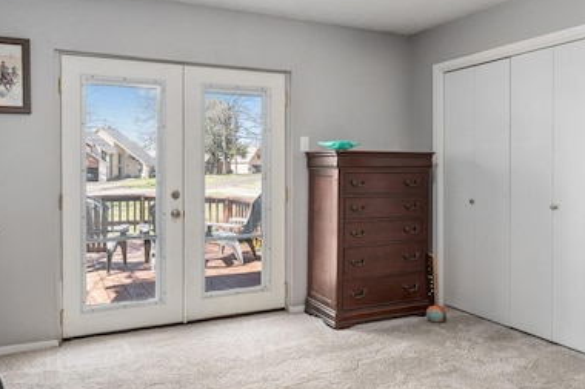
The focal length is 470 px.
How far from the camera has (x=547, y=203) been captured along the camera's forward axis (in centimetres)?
328

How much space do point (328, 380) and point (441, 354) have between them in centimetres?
83

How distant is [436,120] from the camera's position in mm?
4021

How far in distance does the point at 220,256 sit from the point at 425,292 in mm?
1645

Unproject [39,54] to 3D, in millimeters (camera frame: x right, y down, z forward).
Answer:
(-1591, -880, 2742)

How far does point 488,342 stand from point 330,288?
3.53ft

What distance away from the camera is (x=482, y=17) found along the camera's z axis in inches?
142

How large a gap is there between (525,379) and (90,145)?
2932 mm

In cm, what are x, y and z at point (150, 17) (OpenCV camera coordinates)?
(-98, -122, 307)

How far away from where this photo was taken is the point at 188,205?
3.32m

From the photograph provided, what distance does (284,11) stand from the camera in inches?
136

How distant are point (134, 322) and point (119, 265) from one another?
42 cm

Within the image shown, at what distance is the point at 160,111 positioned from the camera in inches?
125

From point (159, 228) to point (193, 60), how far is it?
48.1 inches

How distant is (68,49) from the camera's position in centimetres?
282

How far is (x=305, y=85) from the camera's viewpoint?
12.2 ft

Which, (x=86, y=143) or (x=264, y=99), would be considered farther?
(x=264, y=99)

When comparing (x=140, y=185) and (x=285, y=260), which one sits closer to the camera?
(x=140, y=185)

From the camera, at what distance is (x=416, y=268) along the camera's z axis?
378 centimetres

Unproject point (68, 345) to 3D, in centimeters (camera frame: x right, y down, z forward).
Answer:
(-146, 98, 291)
